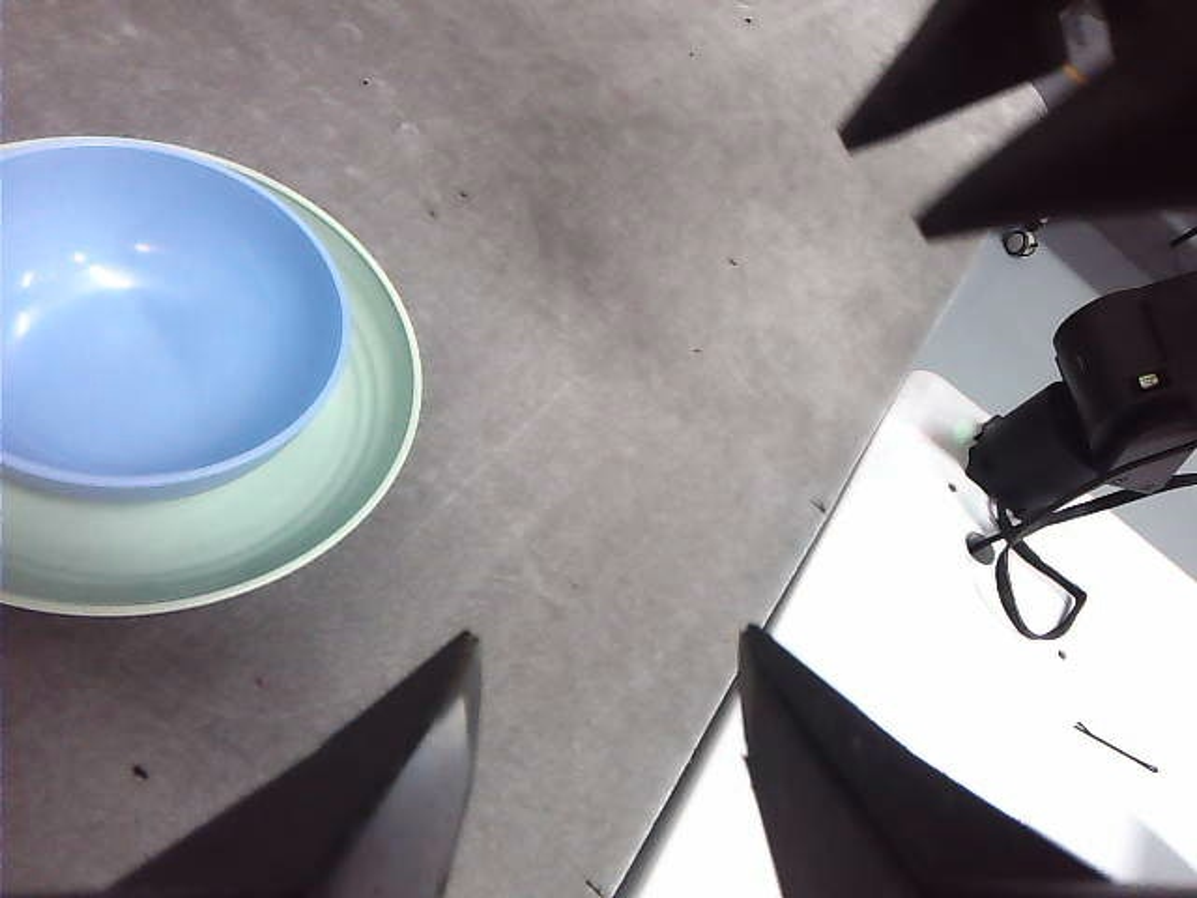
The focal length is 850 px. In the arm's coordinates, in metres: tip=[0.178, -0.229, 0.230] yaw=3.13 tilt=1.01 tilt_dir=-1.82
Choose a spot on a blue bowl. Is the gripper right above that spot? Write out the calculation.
Blue bowl: at (176, 317)
Where the gripper would land: (393, 876)
Error right in the image ≈ -0.112 m
Error up in the image ≈ 0.177 m
Image right, in the arm's axes = (cos(yaw), sin(yaw)) = (cos(3.13), sin(3.13)) = (-1.000, 0.012)
Image up, in the arm's axes = (-sin(yaw), cos(yaw)) = (-0.012, -1.000)
Move = error right × image right + error up × image up = -0.112 × (-1.000, 0.012) + 0.177 × (-0.012, -1.000) = (0.110, -0.178) m
Target = tip + move = (0.178, -0.229) + (0.110, -0.178) = (0.288, -0.407) m
Distance to move = √(0.110² + (-0.178)²) = 0.209 m
Lined up (within 0.02 m)? 0.209 ≥ 0.02, so no
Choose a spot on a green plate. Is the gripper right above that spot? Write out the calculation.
Green plate: at (81, 556)
Where the gripper would land: (393, 876)
Error right in the image ≈ -0.112 m
Error up in the image ≈ 0.078 m
Image right, in the arm's axes = (cos(yaw), sin(yaw)) = (cos(3.13), sin(3.13)) = (-1.000, 0.012)
Image up, in the arm's axes = (-sin(yaw), cos(yaw)) = (-0.012, -1.000)
Move = error right × image right + error up × image up = -0.112 × (-1.000, 0.012) + 0.078 × (-0.012, -1.000) = (0.111, -0.079) m
Target = tip + move = (0.178, -0.229) + (0.111, -0.079) = (0.289, -0.308) m
Distance to move = √(0.111² + (-0.079)²) = 0.136 m
Lined up (within 0.02 m)? 0.136 ≥ 0.02, so no
